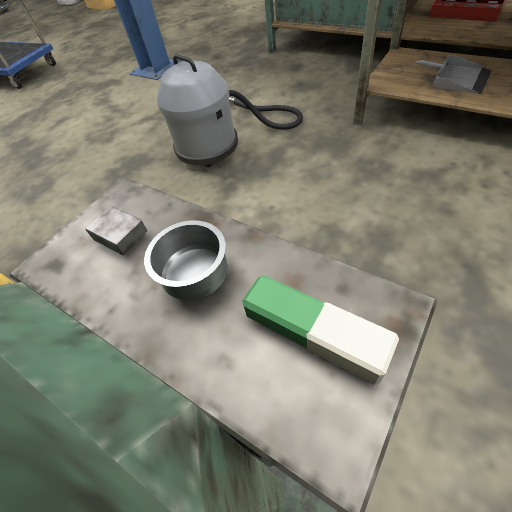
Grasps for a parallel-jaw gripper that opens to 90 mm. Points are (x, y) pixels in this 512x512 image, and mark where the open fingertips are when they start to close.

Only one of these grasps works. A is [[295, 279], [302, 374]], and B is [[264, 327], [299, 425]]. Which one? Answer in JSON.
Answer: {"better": "A", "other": "finger_hits_object"}

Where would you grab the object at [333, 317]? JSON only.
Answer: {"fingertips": [[298, 359], [328, 301]]}

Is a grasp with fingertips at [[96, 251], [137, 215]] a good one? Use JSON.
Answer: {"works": true}

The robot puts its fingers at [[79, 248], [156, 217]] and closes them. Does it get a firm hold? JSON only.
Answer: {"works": true}

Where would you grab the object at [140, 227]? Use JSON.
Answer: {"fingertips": [[97, 253], [138, 214]]}

